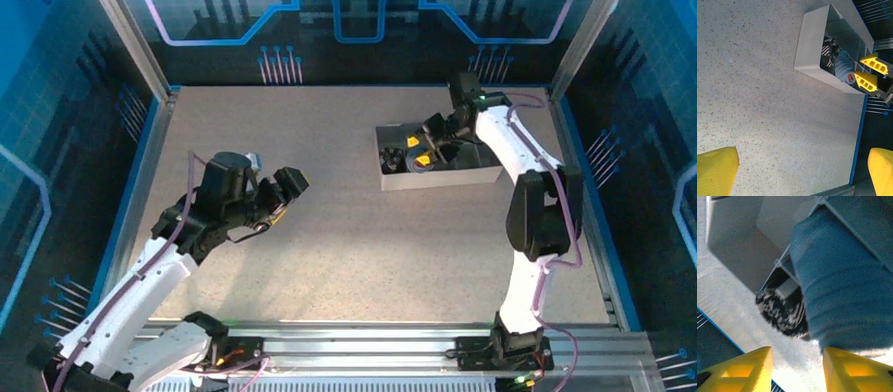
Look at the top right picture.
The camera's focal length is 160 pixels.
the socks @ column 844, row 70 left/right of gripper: Right
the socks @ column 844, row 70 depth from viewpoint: 0.380 m
